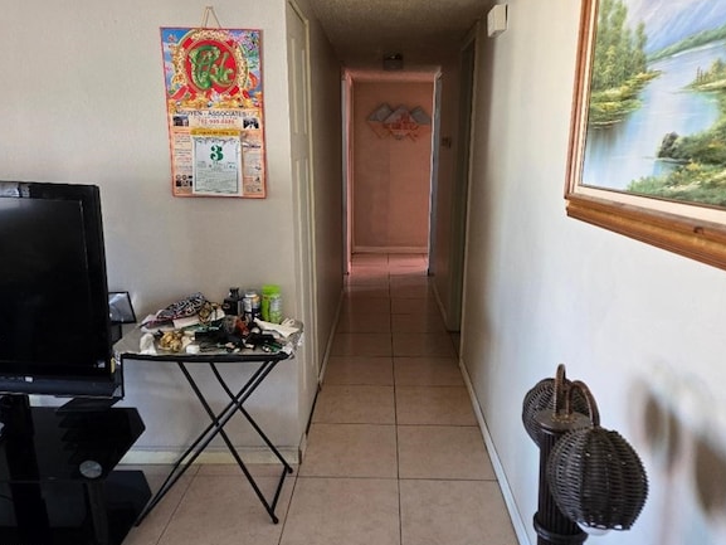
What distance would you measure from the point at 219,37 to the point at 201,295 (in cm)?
102

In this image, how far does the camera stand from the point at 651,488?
101 centimetres

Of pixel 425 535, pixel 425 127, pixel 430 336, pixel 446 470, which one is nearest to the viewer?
pixel 425 535

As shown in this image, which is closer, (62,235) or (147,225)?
(62,235)

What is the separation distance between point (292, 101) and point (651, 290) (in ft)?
5.20

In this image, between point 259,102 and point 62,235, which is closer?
point 62,235

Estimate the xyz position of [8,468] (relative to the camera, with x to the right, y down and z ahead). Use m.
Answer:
(-1.20, 0.66, 1.77)

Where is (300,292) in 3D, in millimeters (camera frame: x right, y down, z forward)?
(-281, 90, 2324)

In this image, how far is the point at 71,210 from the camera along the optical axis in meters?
1.62

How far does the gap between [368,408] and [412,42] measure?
2.49 metres

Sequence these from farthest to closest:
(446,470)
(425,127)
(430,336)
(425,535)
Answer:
(425,127), (430,336), (446,470), (425,535)

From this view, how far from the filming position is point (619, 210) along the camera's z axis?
3.57 ft

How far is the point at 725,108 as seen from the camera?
30.1 inches

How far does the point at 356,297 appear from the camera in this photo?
4916 mm

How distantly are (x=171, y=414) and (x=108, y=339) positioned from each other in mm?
740

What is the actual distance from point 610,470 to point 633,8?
900mm

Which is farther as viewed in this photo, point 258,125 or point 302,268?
point 302,268

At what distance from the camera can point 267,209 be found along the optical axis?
213cm

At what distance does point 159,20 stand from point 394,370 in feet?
7.61

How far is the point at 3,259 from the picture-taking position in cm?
167

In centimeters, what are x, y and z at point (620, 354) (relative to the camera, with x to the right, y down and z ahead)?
(57, 18, 113)

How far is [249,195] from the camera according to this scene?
2102 millimetres

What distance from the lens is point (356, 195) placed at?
21.9 ft
